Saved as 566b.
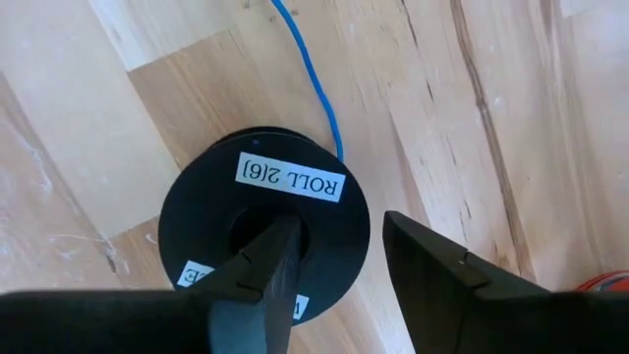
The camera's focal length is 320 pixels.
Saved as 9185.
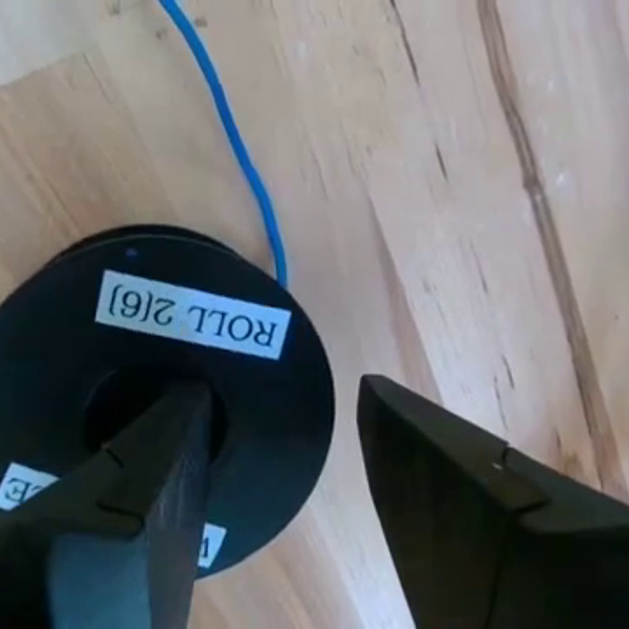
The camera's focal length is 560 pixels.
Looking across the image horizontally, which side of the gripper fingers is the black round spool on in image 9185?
left

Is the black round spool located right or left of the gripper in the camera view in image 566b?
left

